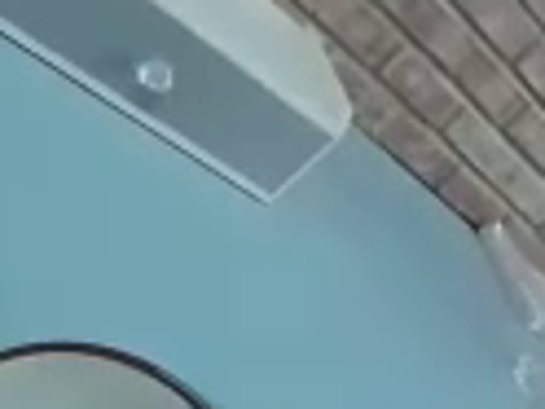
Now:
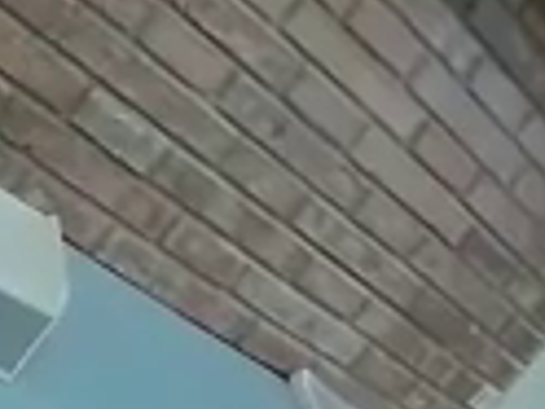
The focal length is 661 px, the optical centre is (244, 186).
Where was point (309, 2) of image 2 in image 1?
out of view
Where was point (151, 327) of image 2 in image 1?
[366, 159]
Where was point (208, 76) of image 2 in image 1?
out of view
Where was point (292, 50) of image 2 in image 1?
out of view
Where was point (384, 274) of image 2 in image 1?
out of view
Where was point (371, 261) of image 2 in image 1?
out of view
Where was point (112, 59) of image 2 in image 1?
out of view
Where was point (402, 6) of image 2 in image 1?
out of view
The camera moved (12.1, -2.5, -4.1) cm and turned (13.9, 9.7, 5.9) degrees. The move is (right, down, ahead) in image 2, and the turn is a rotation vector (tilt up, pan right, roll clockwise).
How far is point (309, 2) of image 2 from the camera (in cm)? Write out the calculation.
Same point in image 1: out of view, so can't triangulate
Estimated depth ≈ 74.6 cm
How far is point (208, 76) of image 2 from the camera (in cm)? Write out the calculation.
Same point in image 1: out of view, so can't triangulate
Estimated depth ≈ 74.5 cm
